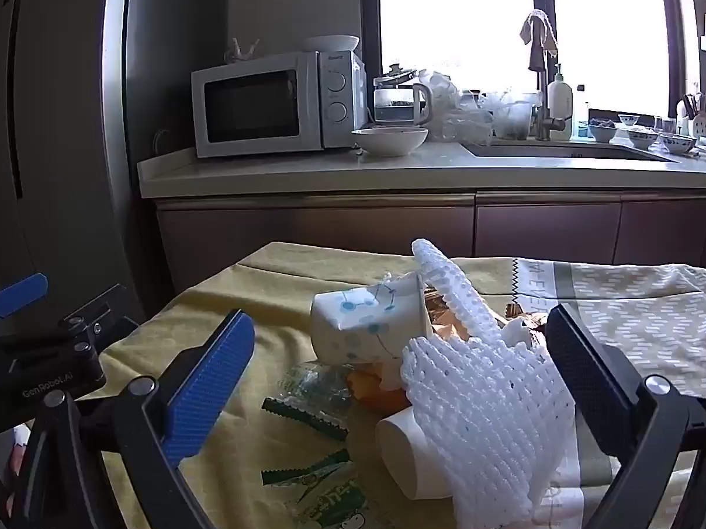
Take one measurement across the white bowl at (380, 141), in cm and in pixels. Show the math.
Actual span ≈ 15.8 cm
Opposite edges: (355, 141), (422, 141)
Span in the image = 422 − 355 = 67 px
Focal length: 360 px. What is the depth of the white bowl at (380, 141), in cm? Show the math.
Distance from the camera = focal length × actual span / span in the image = 360 × 15.8 / 67 = 84.9 cm
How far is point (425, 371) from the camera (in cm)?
14.0
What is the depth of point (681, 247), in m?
0.703
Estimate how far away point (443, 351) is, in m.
0.145
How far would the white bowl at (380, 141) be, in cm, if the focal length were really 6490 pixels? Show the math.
Distance from the camera = focal length × actual span / span in the image = 6490 × 15.8 / 67 = 1530.5 cm
